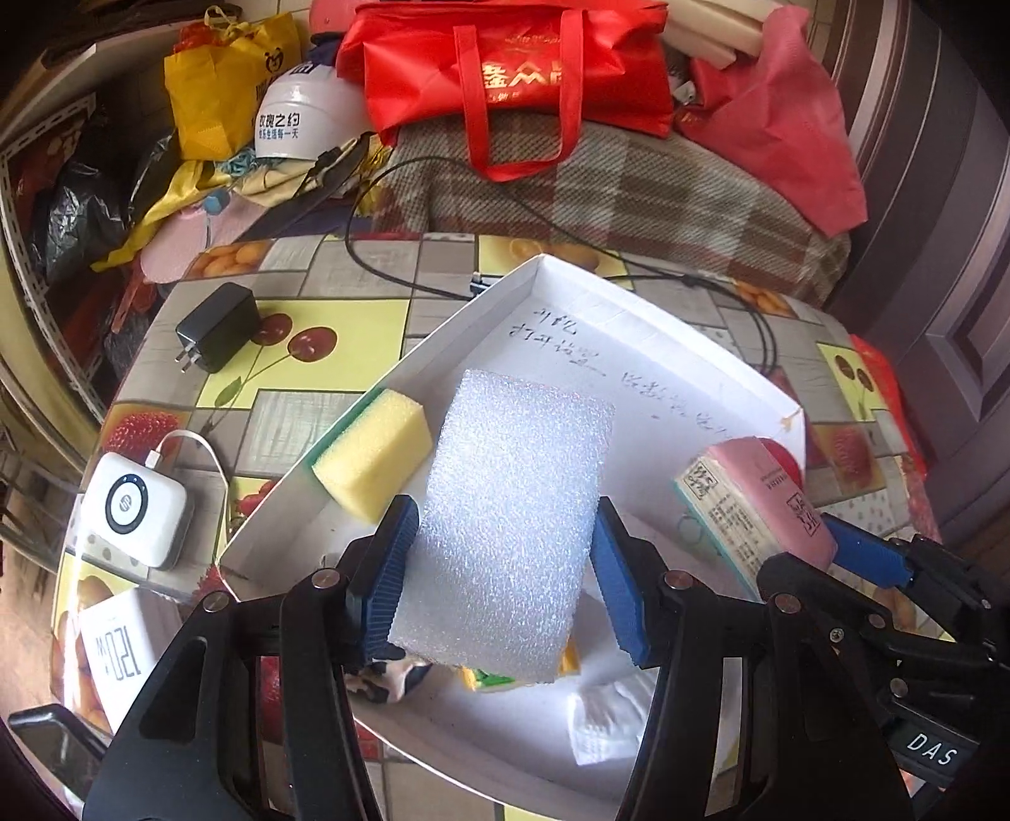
Which of the black charger or the yellow sponge located at [366, 466] leaves more empty space between itself and the bottom of the image?
=> the black charger
To grab the white sponge located at [496, 559] from the side while staying clear of the black charger, approach from its right or left side, camera's view?
=> right
Which side of the black charger is the white sponge located at [496, 559] on, right or left?
=> right
